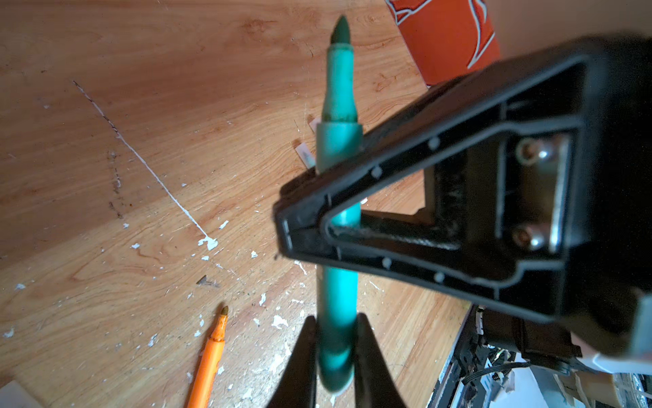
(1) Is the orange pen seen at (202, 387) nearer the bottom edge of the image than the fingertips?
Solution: yes
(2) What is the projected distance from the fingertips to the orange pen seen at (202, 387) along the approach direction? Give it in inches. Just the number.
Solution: 1.8
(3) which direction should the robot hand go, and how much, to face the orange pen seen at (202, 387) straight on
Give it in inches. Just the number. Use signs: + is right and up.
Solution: (-4.2, -5.2)
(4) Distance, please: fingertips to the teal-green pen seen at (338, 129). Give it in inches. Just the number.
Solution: 2.9
